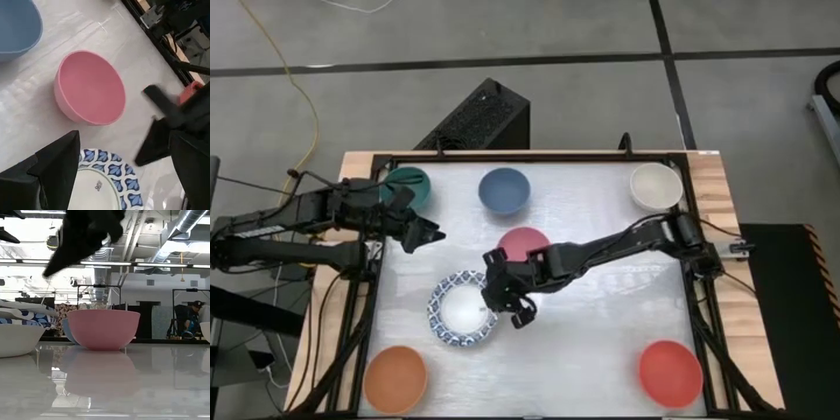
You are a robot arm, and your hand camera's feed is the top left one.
left/right distance from the fingertips to the pink bowl near x=91, y=87
Answer in a sentence. The off-center distance of the pink bowl near x=91, y=87 from the gripper centerline is 4.7 centimetres to the left.
How far forward of the tool tip is the pink bowl near x=91, y=87, along the tool axis? Answer in a sentence. Projected onto the approach axis, the distance from the fingertips to the pink bowl near x=91, y=87 comes to 31.6 centimetres.
